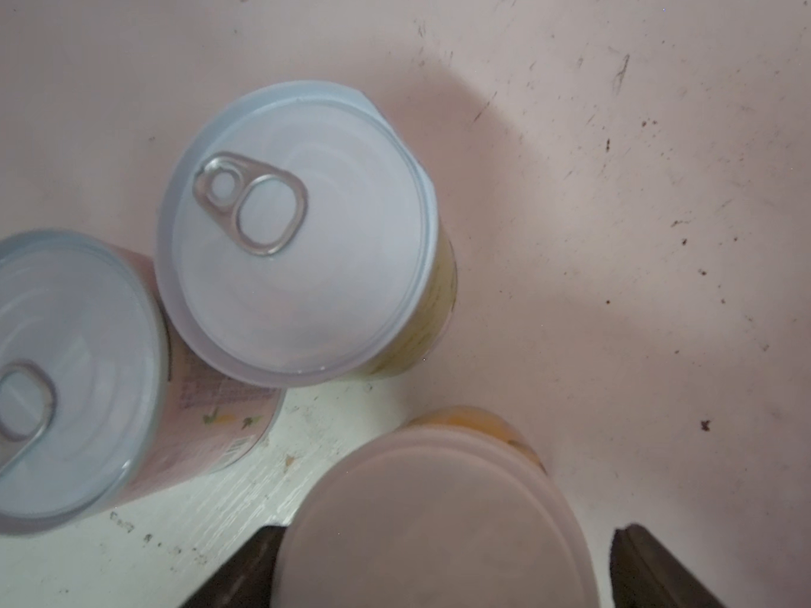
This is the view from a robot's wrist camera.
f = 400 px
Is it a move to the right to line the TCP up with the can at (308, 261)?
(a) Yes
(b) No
(b)
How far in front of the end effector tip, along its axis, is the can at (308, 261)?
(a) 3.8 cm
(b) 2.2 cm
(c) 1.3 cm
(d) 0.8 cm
(a)
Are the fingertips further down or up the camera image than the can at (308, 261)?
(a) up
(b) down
(b)
